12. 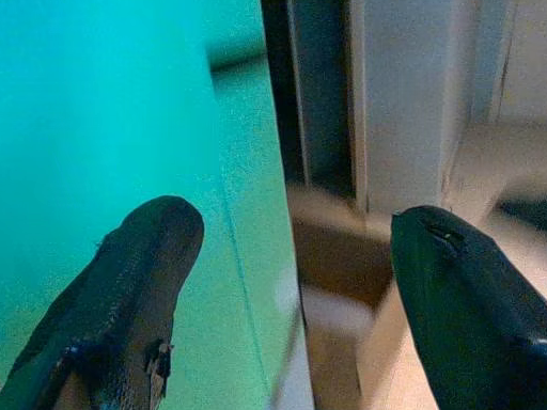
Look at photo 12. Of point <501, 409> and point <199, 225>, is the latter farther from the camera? Yes.
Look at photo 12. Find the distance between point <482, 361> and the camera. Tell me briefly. It's 6.6 centimeters away.
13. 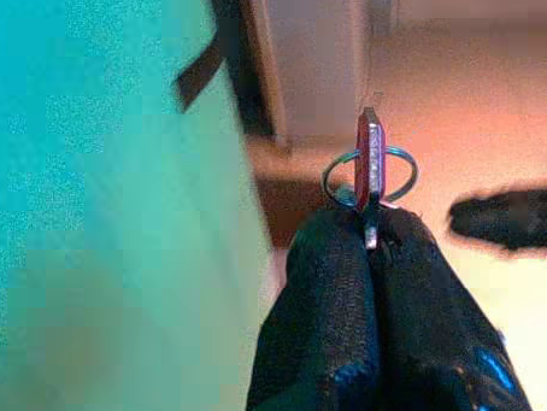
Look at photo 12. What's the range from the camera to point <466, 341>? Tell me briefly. That's 6.9 centimeters.
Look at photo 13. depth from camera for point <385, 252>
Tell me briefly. Roughly 7.7 centimeters from the viewpoint.
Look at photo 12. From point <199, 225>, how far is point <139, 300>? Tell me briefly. Best guess: 4.1 centimeters.
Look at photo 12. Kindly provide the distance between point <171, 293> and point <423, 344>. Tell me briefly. Straight line: 4.9 centimeters.
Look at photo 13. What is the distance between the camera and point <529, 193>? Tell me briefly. It's 23.6 centimeters away.
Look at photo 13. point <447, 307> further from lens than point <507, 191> No.
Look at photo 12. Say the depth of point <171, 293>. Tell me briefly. Roughly 8.2 centimeters.
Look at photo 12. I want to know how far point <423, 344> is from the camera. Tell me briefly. It's 8.5 centimeters away.
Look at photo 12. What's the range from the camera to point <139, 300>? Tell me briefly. Roughly 6.5 centimeters.
